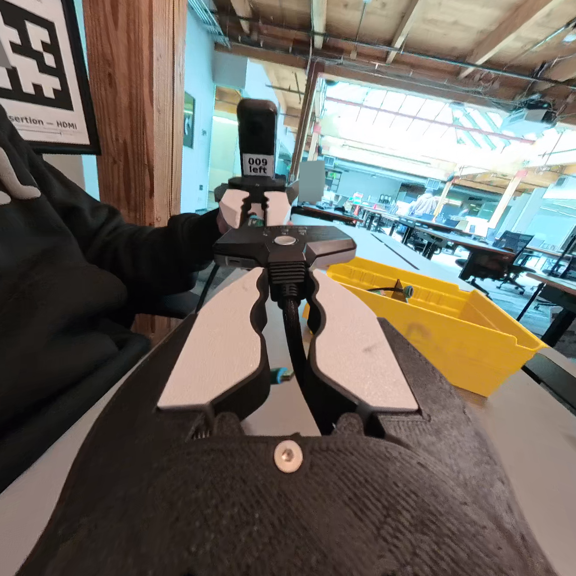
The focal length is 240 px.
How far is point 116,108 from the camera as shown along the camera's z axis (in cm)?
64.0

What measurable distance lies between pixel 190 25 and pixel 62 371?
5.288 m

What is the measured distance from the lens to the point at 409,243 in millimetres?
4848

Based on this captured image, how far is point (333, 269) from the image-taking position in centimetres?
53.3

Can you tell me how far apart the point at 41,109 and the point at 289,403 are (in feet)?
2.502

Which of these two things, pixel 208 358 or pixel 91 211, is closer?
pixel 208 358

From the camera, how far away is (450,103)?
4.438 meters

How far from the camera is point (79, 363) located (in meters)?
0.213

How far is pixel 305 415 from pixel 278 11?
19.080 ft

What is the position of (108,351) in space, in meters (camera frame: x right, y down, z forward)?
(-0.186, 0.066, 0.251)

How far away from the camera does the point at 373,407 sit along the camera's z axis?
0.063m

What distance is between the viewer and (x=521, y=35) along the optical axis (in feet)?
10.826

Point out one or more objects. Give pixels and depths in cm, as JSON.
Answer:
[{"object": "black sleeve", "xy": [93, 243], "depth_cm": 34.2}, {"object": "yellow bin", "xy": [436, 330], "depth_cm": 32.1}]

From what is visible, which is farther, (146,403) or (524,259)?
(524,259)

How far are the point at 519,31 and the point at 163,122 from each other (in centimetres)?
466.8

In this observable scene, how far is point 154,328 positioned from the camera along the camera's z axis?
2.987 feet

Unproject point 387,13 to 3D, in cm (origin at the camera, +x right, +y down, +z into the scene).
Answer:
(143.5, -394.6, 347.6)
